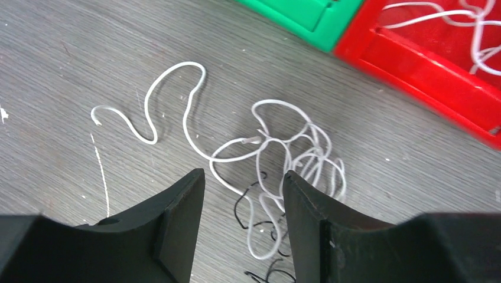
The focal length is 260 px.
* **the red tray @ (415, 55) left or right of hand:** right
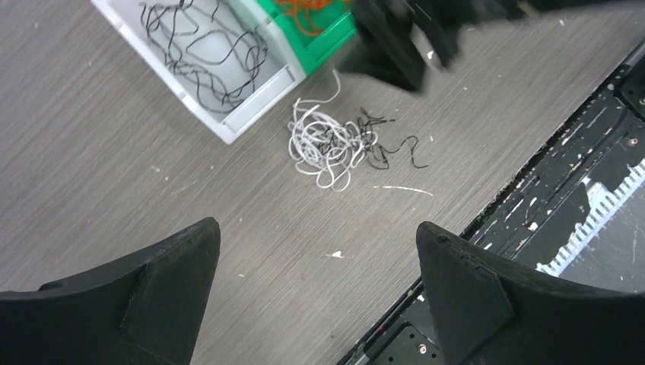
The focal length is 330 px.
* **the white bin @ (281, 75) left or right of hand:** left
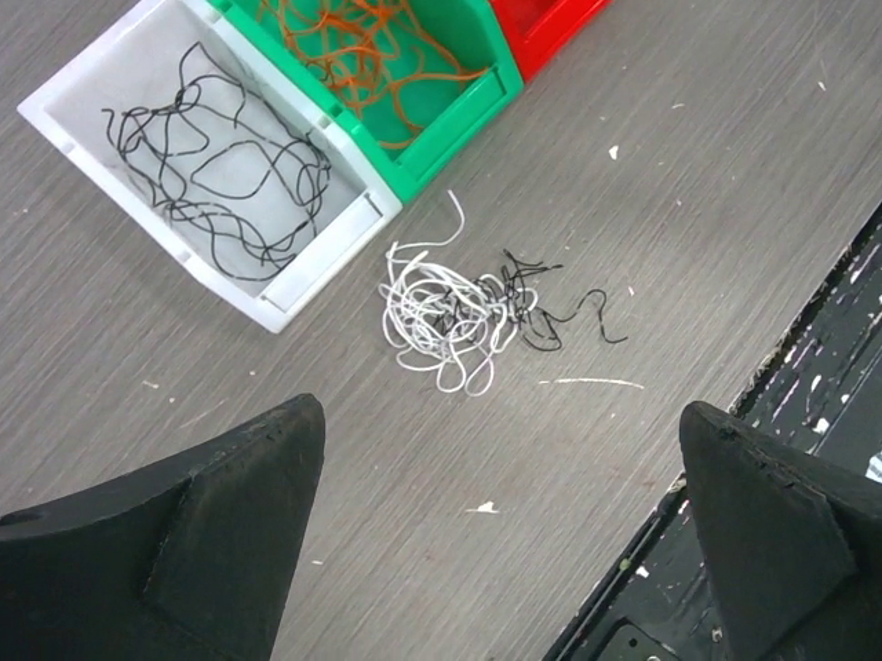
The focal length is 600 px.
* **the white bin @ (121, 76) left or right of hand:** left
